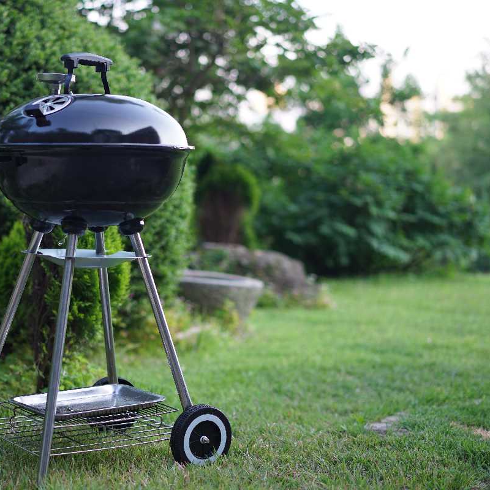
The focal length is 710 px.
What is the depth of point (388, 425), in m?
3.375
